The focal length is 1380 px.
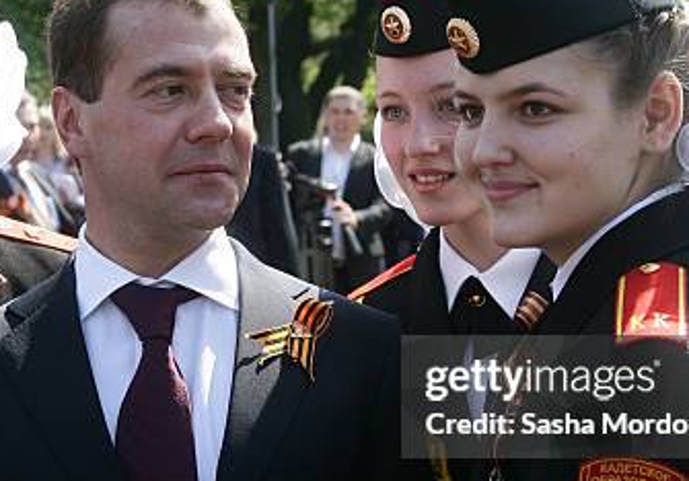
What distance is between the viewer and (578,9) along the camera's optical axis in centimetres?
188

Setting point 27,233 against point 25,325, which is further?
point 27,233

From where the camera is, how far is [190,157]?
227 centimetres

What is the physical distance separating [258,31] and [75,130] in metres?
18.8

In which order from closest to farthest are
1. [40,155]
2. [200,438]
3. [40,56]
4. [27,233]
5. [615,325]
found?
[615,325] < [200,438] < [27,233] < [40,155] < [40,56]

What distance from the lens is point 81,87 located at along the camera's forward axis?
235 cm

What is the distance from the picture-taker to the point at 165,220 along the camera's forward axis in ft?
7.50

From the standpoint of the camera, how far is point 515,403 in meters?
2.05

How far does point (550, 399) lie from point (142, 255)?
776 millimetres

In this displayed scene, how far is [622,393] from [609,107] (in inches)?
15.5

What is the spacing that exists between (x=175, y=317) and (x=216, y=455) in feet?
0.81

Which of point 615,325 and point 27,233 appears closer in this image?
point 615,325

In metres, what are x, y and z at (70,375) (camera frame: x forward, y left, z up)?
(2.20, 0.44, -0.22)

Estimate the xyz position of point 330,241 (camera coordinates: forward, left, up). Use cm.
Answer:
(872, 9, -1)

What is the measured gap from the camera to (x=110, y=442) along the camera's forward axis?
2.14m

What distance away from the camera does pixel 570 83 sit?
1863 millimetres

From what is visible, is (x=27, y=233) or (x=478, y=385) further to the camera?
(x=27, y=233)

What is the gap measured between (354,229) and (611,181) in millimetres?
6996

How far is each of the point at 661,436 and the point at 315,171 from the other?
8503mm

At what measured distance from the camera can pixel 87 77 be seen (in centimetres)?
233

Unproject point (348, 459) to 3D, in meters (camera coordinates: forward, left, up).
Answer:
(2.24, -0.01, -0.36)

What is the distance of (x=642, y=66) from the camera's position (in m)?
1.90

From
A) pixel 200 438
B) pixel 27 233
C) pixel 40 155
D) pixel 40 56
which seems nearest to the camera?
pixel 200 438
